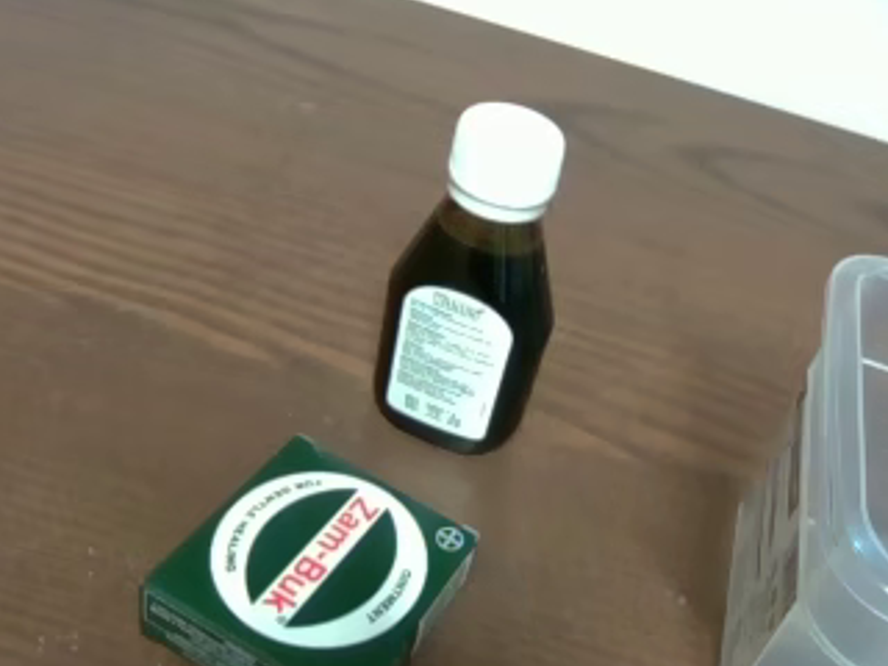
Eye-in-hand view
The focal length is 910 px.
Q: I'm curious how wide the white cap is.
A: I'd say 2.9cm.
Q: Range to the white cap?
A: Maybe 24.1cm.
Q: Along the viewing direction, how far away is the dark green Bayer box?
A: Roughly 23.0cm.
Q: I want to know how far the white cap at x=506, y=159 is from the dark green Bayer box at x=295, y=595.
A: I get 12.7cm.
